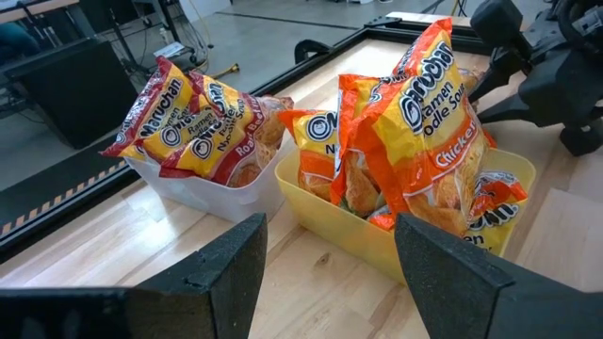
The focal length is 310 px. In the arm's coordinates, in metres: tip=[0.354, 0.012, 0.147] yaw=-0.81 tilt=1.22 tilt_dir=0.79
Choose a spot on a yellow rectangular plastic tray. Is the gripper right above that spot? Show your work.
Yellow rectangular plastic tray: pixel (378, 247)
Spot straight below the gripper: below the picture
Gap right in the picture ≈ 0.036 m
Gap up in the picture ≈ 0.068 m
Picture right, in the arm's axes = (cos(yaw), sin(yaw)) = (cos(-0.81), sin(-0.81)) = (0.689, -0.724)
Picture up, in the arm's axes = (-sin(yaw), cos(yaw)) = (0.724, 0.689)
Move = gap right × picture right + gap up × picture up = 0.036 × (0.689, -0.724) + 0.068 × (0.724, 0.689) = (0.074, 0.021) m
Target = tip + move = (0.354, 0.012) + (0.074, 0.021) = (0.428, 0.033) m
Length of the move = √(0.074² + 0.021²) = 0.077 m
Lined up (within 0.02 m)? 0.077 ≥ 0.02, so no
